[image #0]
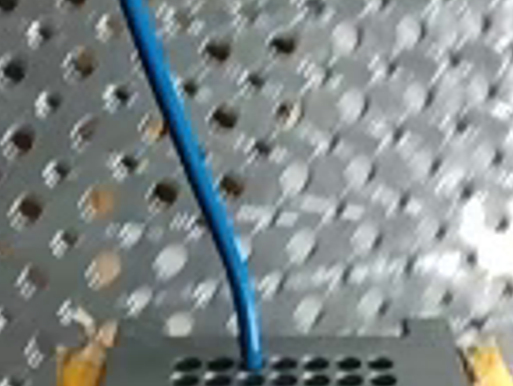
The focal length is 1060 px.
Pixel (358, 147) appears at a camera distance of 32.1 centimetres.
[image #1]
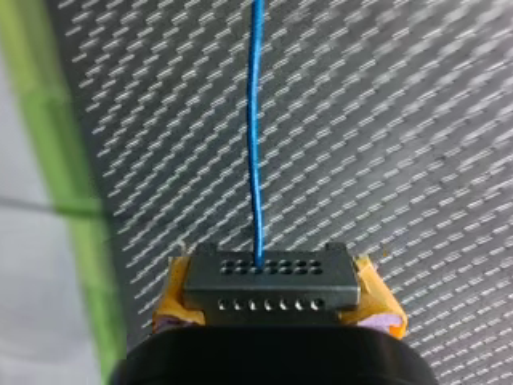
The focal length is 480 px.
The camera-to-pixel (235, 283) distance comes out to 11.4 centimetres.
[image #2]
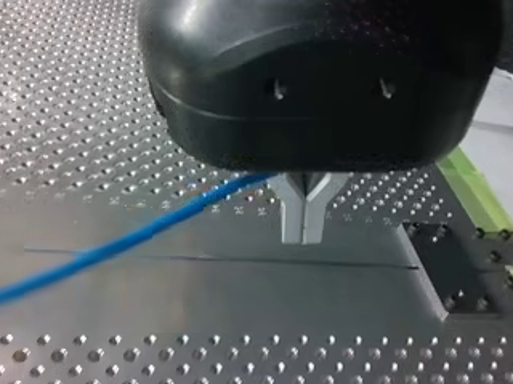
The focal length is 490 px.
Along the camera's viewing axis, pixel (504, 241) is 45.7 centimetres out.
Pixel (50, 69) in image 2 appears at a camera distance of 51.0 centimetres.
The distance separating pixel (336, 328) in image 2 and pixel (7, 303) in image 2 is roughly 21.2 centimetres.
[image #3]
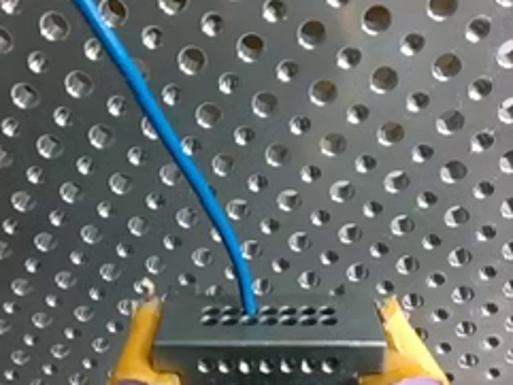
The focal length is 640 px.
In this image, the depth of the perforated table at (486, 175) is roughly 23.2 centimetres.
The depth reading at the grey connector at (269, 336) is 11.2 centimetres.
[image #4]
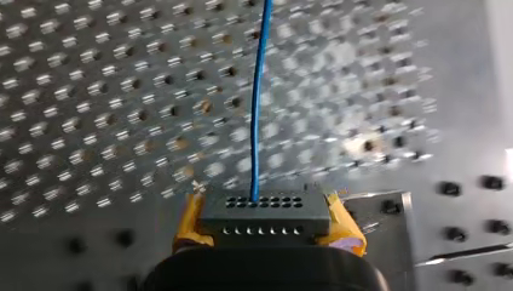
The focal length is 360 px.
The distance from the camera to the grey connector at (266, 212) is 11.6 centimetres.
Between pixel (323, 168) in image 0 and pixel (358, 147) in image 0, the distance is 1.3 centimetres.
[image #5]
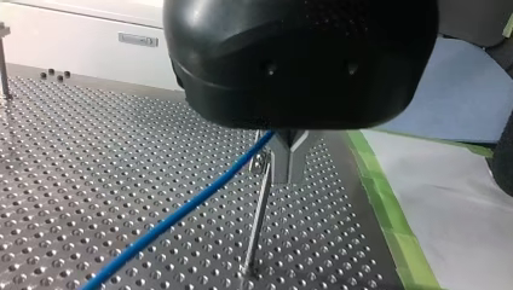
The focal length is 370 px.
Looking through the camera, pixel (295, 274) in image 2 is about 36.7 centimetres away.
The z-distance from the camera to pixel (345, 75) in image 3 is 21.5 centimetres.
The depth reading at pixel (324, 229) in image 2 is 41.5 centimetres.
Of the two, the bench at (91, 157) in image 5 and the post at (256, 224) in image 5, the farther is the bench.
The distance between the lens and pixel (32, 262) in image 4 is 22.8 centimetres.
